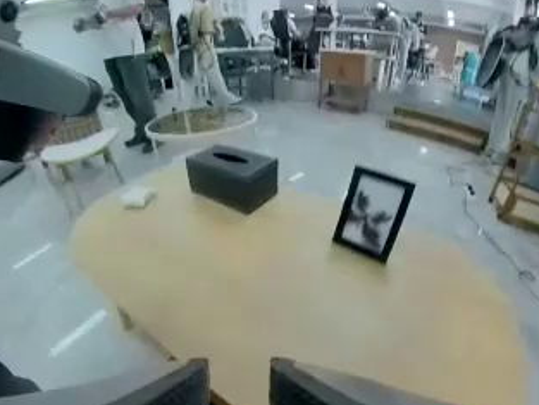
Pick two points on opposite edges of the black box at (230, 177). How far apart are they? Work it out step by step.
Real size ≈ 13.5 cm
Edge pixels: (223, 202), (239, 149)
Apparent size = √((239 − 223)² + (202 − 149)²) = 55 px
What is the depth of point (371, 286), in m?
0.400
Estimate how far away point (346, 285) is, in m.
0.408
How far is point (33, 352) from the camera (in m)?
0.783
